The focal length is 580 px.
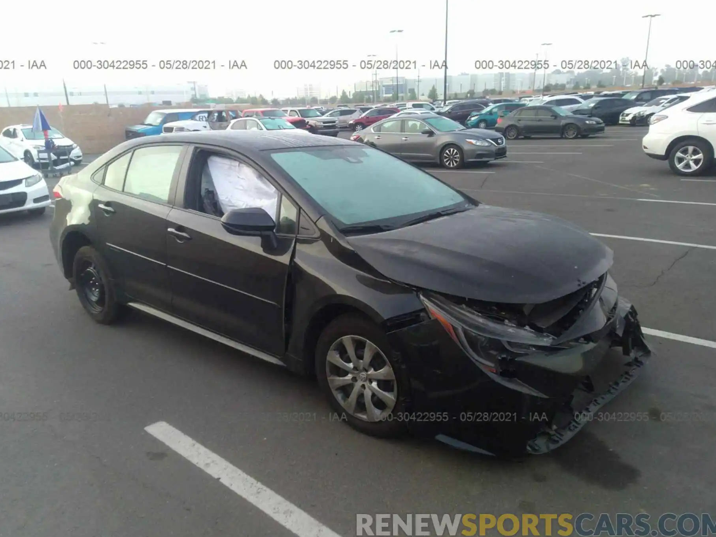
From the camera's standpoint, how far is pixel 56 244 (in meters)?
5.47

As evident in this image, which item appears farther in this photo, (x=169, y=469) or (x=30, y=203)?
(x=30, y=203)

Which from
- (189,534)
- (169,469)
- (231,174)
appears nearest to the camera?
(189,534)

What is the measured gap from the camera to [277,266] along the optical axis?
3590 mm

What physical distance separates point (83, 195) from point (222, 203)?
186 centimetres

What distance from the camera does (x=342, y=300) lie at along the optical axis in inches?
127

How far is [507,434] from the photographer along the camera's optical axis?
113 inches

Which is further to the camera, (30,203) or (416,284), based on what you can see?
(30,203)

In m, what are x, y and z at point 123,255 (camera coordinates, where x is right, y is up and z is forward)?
(-1.90, 0.11, 4.72)

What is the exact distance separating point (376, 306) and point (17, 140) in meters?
21.9

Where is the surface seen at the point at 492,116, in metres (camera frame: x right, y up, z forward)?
(6.62, 7.44, 28.33)

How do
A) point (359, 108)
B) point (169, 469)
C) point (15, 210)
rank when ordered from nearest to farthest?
point (169, 469)
point (15, 210)
point (359, 108)

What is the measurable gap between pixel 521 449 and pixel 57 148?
65.4ft

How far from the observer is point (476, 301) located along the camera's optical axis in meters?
2.96

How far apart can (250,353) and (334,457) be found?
100 cm

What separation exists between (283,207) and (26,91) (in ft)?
127

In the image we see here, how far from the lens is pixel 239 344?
397cm

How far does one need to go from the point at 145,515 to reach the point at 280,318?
132cm

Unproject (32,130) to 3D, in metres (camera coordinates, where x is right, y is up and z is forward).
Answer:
(-11.78, 5.00, 21.15)

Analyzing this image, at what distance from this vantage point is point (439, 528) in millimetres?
2695

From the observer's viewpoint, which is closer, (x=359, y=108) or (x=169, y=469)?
(x=169, y=469)

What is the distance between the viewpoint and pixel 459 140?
15.7m

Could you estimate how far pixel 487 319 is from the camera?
293 cm
